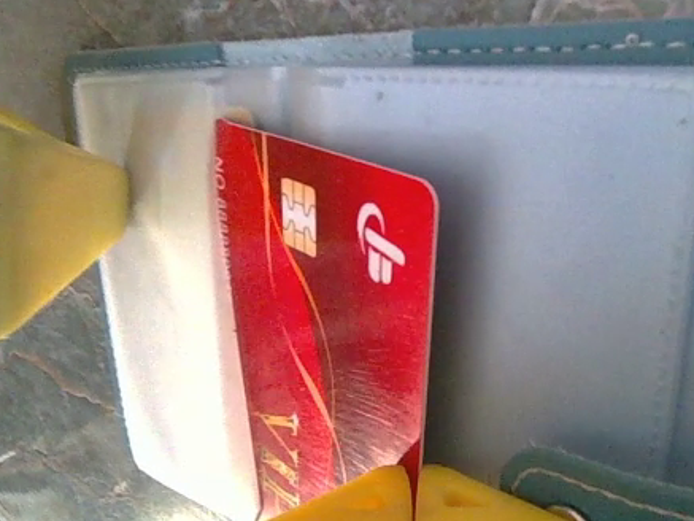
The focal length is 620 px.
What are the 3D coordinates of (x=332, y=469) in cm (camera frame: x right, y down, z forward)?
(-0.2, 3.5, 10.6)

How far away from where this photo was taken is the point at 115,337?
0.512 ft

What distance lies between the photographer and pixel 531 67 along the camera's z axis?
0.073 metres

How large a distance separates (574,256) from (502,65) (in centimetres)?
2.6

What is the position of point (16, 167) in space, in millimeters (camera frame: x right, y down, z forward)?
(-52, -15, 104)

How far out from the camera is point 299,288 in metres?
0.100

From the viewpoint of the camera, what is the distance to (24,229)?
0.108 meters

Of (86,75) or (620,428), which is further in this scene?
(86,75)

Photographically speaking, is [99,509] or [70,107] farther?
[99,509]

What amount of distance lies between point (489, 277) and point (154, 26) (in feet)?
0.286

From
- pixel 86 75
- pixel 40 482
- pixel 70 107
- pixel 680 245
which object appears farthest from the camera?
pixel 40 482

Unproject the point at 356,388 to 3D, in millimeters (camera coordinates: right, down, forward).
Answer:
(2, 20, 95)

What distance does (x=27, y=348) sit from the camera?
0.739 ft

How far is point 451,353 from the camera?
9.1 centimetres

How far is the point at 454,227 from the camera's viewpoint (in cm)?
8.4

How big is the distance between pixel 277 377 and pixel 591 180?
0.066 metres

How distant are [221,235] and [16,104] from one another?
0.323 feet

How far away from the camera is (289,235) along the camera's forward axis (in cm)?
9.9

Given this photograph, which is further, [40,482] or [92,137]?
[40,482]

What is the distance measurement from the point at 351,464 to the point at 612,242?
0.183 ft

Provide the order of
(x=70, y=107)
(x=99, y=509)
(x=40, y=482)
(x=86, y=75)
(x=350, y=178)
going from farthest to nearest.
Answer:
(x=40, y=482), (x=99, y=509), (x=70, y=107), (x=86, y=75), (x=350, y=178)

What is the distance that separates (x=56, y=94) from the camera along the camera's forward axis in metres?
0.161

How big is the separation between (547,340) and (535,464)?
0.052 ft
